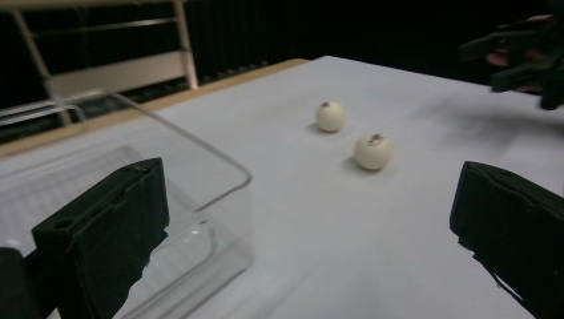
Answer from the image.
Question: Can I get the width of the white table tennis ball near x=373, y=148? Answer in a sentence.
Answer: The span of the white table tennis ball near x=373, y=148 from edge to edge is 4.0 cm.

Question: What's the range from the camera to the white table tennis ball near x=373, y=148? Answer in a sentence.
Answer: The distance from the camera to the white table tennis ball near x=373, y=148 is 30.0 cm.

